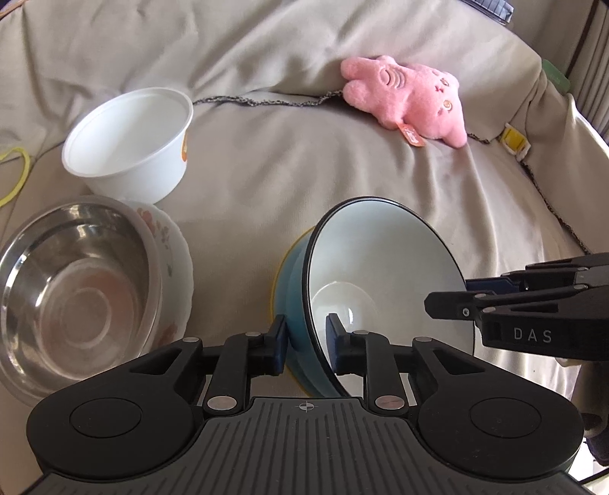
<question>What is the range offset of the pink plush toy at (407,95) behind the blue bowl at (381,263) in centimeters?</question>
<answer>approx. 19.4 cm</answer>
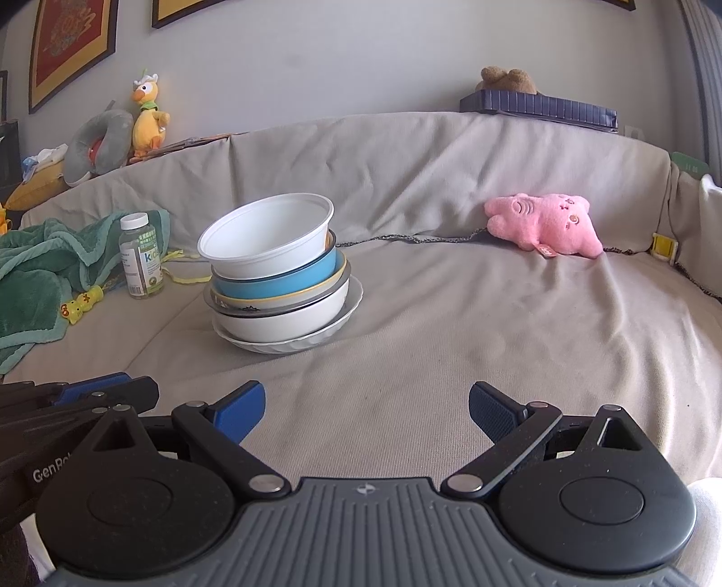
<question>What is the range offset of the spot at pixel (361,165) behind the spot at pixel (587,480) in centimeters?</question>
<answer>approx. 61.4 cm</answer>
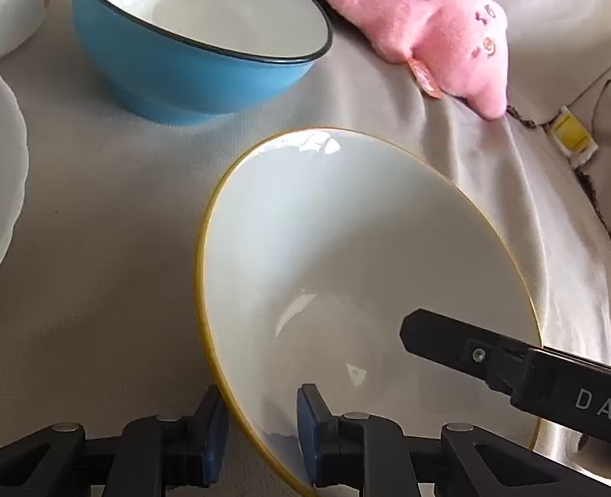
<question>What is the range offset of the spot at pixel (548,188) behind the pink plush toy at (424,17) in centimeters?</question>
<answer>approx. 7.9 cm</answer>
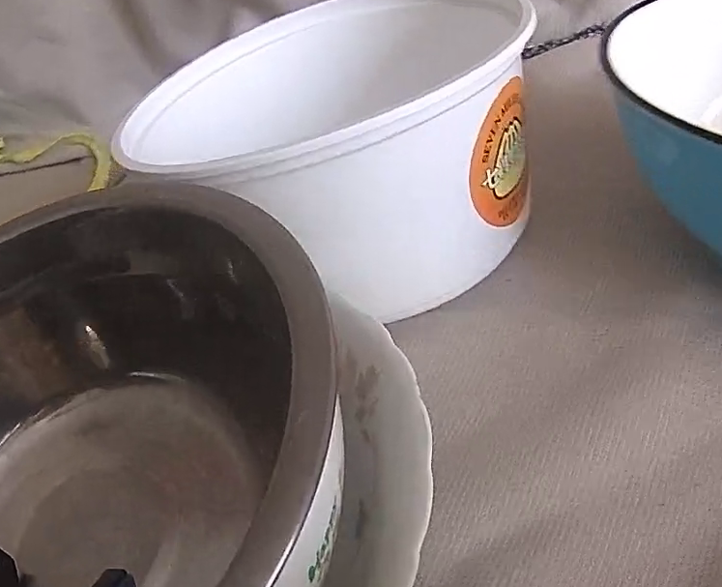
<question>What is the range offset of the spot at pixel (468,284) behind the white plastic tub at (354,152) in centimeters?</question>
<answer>approx. 4.4 cm</answer>
